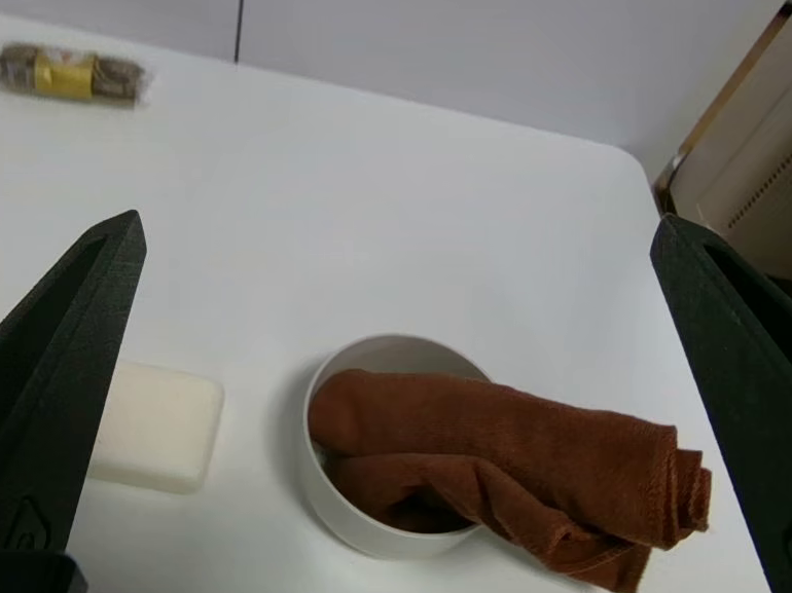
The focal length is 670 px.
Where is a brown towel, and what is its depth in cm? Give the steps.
Position in the image: (450, 447)
Endpoints: (309, 427), (706, 524)
Apparent size = sqrt((706 - 309)^2 + (524 - 427)^2) = 409 px
Physical size ≈ 18.6 cm
Depth = focal length * physical size / apparent size = 670 * 18.6 / 409 = 30.5 cm
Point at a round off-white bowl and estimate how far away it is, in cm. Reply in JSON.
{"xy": [395, 355], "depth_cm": 38.4}
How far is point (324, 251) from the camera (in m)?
0.500
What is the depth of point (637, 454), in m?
0.258
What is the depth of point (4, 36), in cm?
60.7
